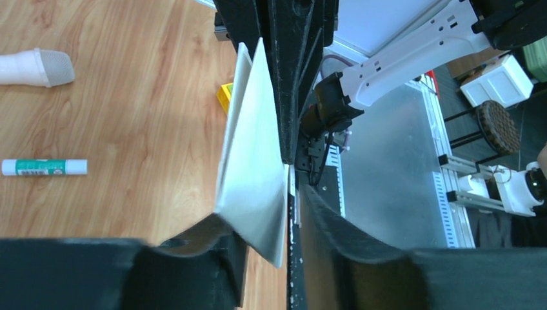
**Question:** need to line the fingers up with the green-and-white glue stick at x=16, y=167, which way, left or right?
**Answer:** left

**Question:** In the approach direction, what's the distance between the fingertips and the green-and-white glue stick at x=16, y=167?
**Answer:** approximately 4.5 in

